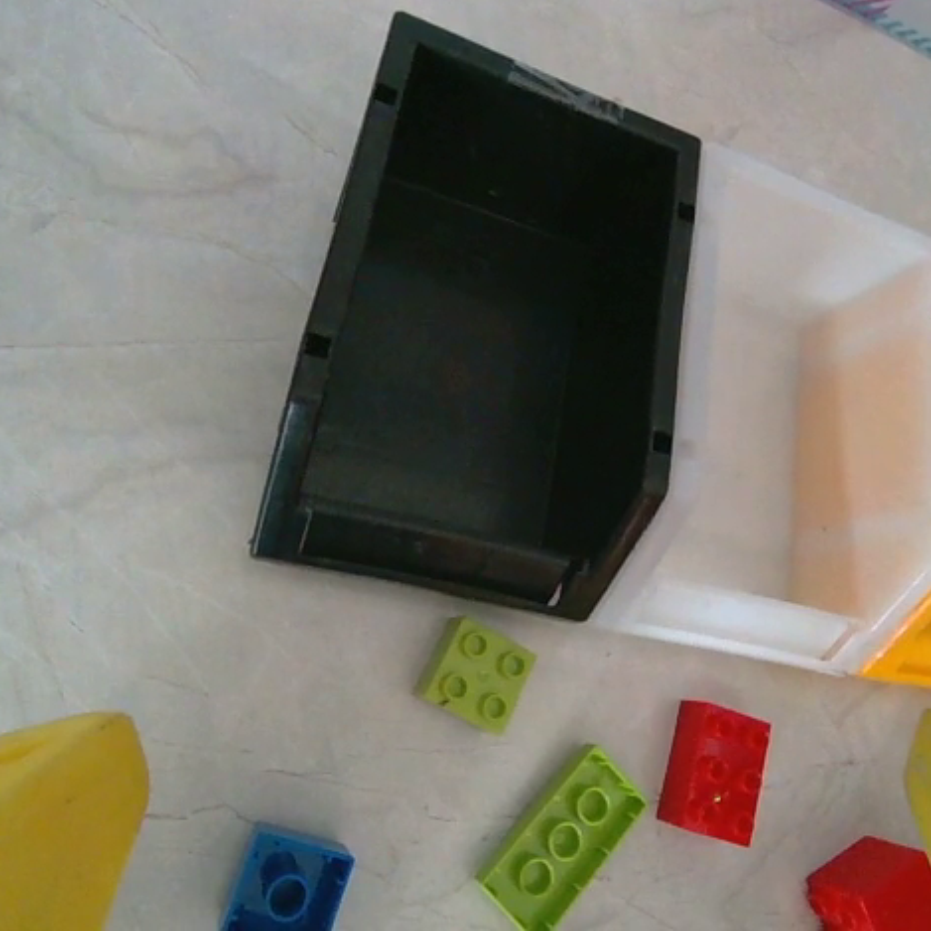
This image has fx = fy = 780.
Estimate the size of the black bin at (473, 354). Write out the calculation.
True size ≈ 18.0 cm
Edges: (440, 590), (562, 85)
Size in the image = √((562 - 440)² + (590 - 85)²) = 520 px
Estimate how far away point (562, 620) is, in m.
0.282
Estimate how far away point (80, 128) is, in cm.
28.8
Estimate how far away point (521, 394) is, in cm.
32.5
